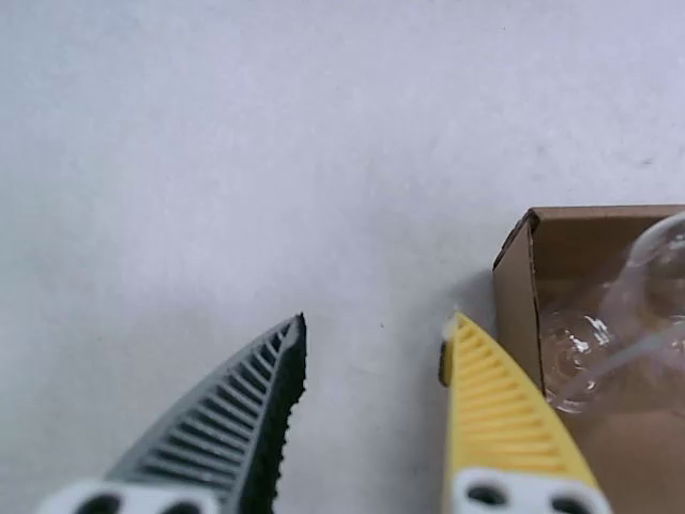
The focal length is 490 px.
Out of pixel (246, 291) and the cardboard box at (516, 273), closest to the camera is the cardboard box at (516, 273).
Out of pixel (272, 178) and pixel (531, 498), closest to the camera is pixel (531, 498).
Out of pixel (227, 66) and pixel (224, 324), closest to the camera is pixel (224, 324).
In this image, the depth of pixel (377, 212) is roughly 21.3 cm.
